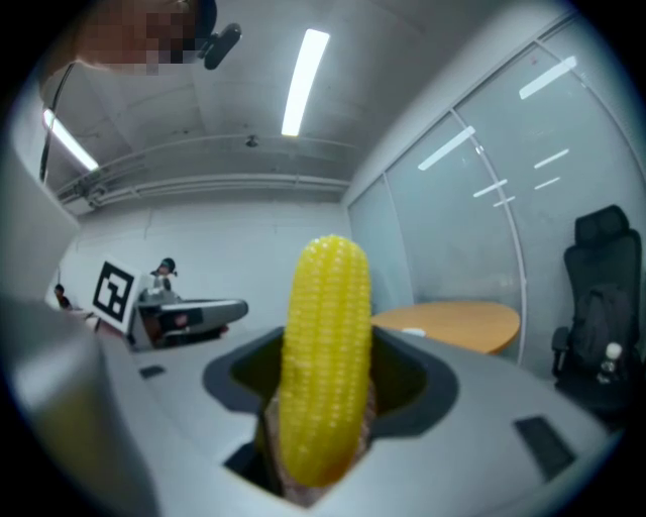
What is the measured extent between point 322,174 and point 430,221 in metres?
2.250

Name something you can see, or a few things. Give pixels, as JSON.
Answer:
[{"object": "yellow corn cob", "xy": [326, 353]}]

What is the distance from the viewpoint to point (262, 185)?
219.2 centimetres

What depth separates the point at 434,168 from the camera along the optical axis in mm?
1141

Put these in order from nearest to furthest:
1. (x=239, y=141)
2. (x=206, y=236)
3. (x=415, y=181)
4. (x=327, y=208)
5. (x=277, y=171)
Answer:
(x=415, y=181) < (x=239, y=141) < (x=206, y=236) < (x=277, y=171) < (x=327, y=208)

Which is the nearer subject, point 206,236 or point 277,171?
point 206,236

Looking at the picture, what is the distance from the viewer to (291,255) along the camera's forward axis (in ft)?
8.266

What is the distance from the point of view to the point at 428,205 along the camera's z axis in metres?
1.282

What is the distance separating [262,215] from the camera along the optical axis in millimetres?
2515

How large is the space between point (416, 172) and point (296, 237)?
2.009 metres

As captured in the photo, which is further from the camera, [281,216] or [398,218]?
[281,216]

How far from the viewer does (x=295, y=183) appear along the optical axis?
7.607ft

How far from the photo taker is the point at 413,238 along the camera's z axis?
1504 mm

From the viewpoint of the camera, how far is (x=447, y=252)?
1.145 metres

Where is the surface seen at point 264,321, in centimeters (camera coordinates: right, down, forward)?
(-95.7, 105.3, 219.8)

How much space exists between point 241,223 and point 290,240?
0.892 meters

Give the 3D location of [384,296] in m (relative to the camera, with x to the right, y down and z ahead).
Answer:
(0.817, 0.580, 2.015)

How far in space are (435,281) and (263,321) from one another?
7.771ft
